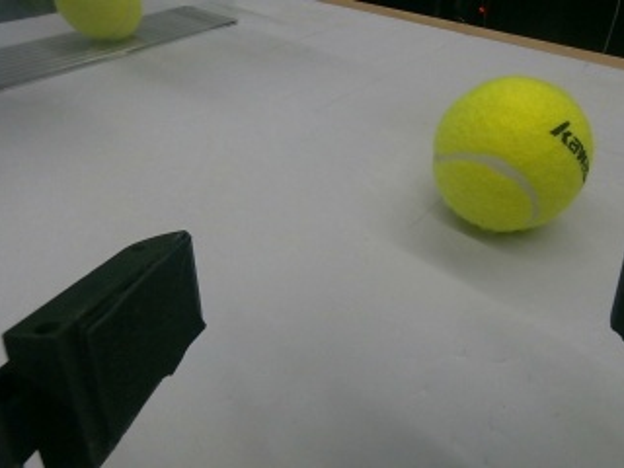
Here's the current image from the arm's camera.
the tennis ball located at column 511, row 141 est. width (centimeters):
6.0
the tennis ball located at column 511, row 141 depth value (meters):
0.155
